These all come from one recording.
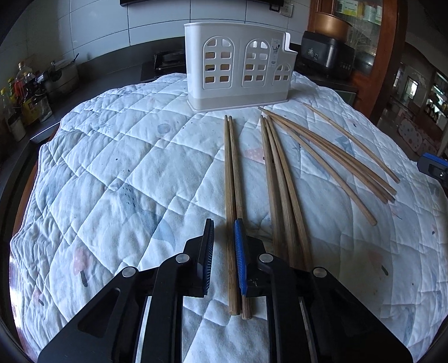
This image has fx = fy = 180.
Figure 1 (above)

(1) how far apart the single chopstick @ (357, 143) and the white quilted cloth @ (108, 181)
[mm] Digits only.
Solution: 368
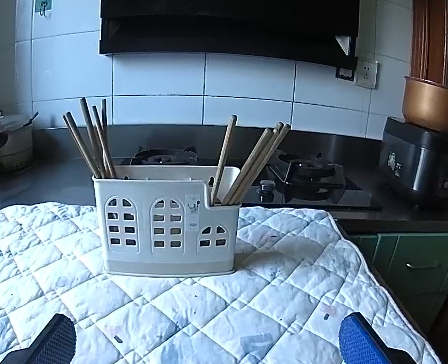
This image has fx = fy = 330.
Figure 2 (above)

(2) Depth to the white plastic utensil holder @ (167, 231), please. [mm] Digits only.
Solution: 425
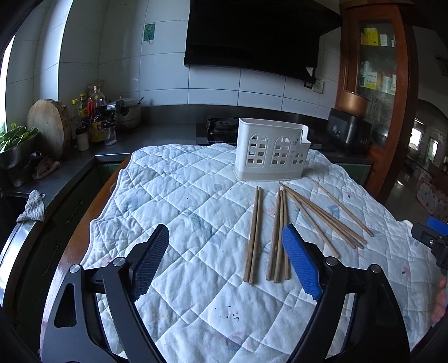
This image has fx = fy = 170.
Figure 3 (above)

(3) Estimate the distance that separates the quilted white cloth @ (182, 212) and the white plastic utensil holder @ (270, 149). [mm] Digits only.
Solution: 240
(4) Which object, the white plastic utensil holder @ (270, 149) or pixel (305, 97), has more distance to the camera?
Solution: pixel (305, 97)
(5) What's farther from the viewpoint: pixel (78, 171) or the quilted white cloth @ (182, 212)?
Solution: pixel (78, 171)
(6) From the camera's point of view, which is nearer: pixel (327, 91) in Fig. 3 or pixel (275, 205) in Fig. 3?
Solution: pixel (275, 205) in Fig. 3
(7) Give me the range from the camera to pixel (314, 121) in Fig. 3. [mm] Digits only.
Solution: 1189
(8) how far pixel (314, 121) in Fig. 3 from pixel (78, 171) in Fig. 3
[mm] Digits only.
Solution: 1501
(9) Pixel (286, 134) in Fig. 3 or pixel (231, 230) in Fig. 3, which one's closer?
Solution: pixel (231, 230) in Fig. 3
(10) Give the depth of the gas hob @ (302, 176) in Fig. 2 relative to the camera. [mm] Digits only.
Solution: 953
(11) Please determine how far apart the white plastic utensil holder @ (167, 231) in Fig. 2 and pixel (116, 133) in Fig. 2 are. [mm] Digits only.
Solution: 819
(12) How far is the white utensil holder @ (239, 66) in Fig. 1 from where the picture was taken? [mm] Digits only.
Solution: 222
